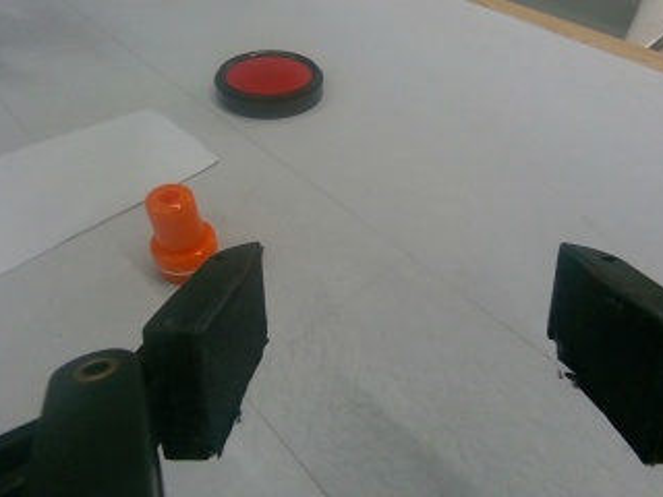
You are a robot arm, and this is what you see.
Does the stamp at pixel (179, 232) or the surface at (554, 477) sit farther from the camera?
stamp at pixel (179, 232)
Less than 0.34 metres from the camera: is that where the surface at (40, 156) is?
yes
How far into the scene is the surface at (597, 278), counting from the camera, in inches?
3.1
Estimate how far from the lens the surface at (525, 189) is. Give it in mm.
235
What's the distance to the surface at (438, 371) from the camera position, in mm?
164
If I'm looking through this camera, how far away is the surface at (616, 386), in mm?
75
